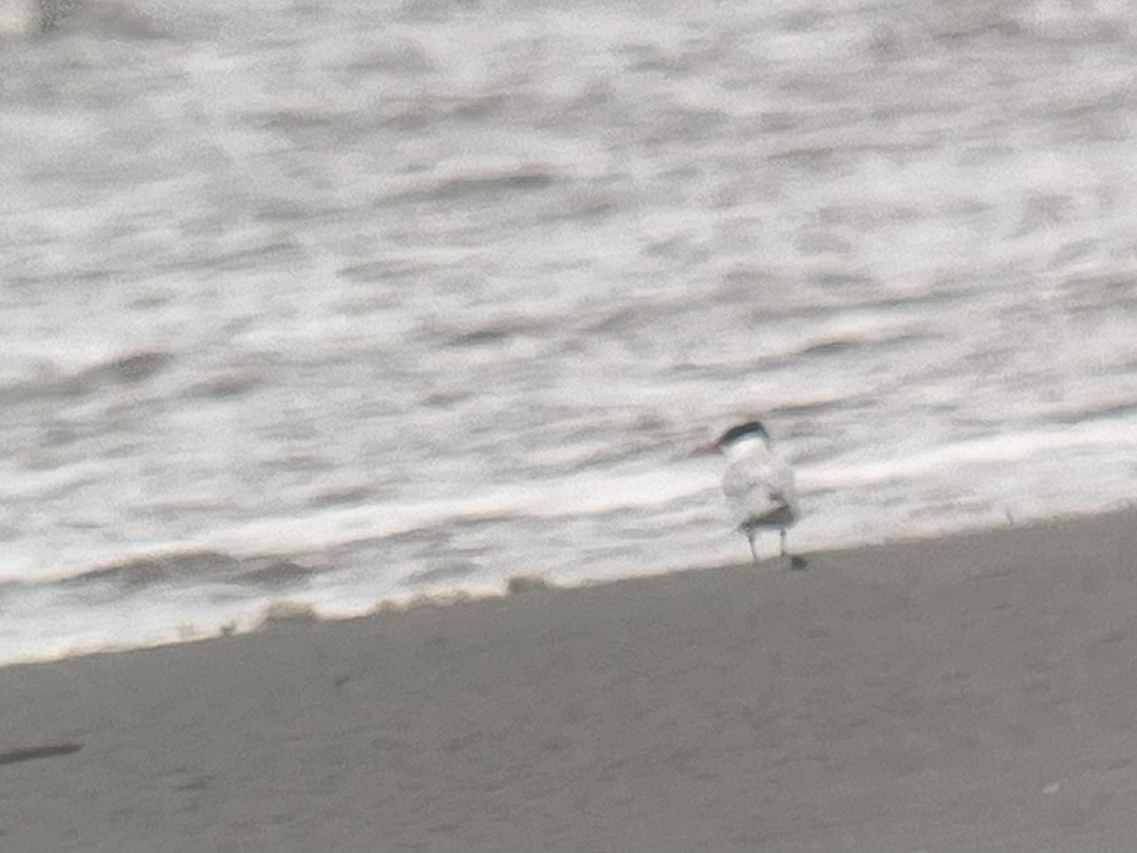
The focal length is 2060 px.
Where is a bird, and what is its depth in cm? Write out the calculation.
Pixel: (757, 484)
Opposite edges: (733, 426), (791, 568)
Span in the image = √((791 − 733)² + (568 − 426)²) = 153 px
Physical span ≈ 31.0 cm
Depth = focal length × physical span ÷ span in the image = 2060 × 31.0 ÷ 153 = 417.4 cm
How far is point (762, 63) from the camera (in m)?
3.54
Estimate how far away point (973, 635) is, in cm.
461.7
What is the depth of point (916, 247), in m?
3.84
